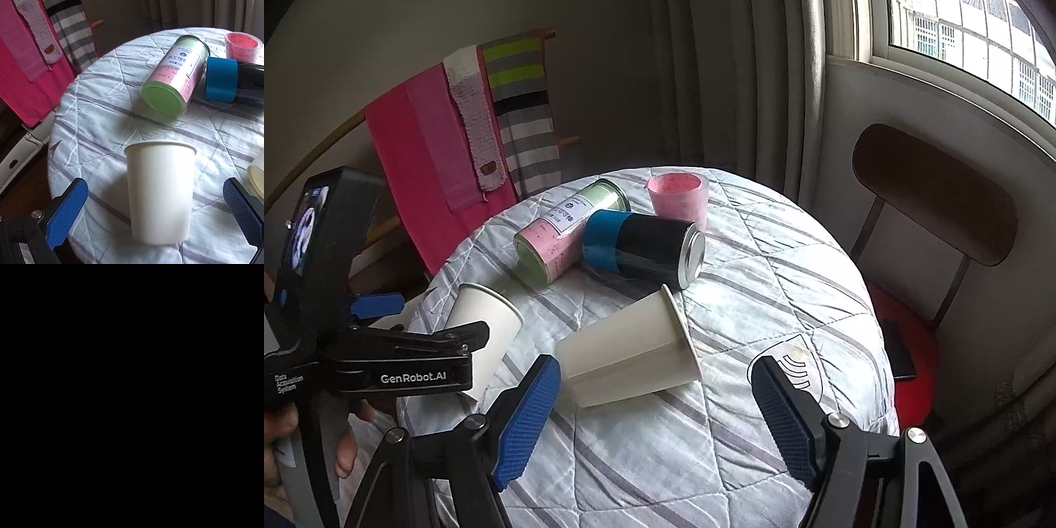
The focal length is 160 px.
<question>How far does the surface at (84,199) lie from the point of view of this shot? Report lengths in cm.</question>
<answer>It's about 10.8cm away.</answer>
<question>Camera-to-blue-and-black can at (240,85) range? Report lengths in cm.</question>
<answer>The depth is 17.4cm.</answer>
<question>Please tell me whether the round quilted table at (105,126) or the pink-and-green canister at (174,78) is farther from the camera.</question>
<answer>The round quilted table is more distant.</answer>
<question>Tell me the distance between the round quilted table at (105,126) and the blue-and-black can at (240,85). Report lengths in cm.</question>
<answer>Roughly 20.3cm.</answer>
<question>Along the viewing direction, how far away is the surface at (102,43)? Report lengths in cm.</question>
<answer>Estimated at 119.5cm.</answer>
